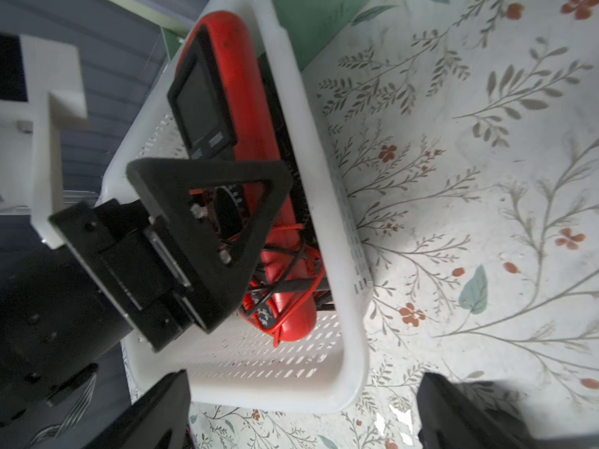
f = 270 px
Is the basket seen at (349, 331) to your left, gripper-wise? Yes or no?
no
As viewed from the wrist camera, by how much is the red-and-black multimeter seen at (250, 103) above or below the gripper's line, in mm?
82 mm up
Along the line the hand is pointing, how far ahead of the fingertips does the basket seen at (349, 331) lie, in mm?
40 mm
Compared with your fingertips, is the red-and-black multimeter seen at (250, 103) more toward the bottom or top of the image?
top
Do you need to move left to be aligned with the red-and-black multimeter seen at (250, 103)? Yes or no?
yes
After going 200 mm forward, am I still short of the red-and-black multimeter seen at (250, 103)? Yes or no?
no
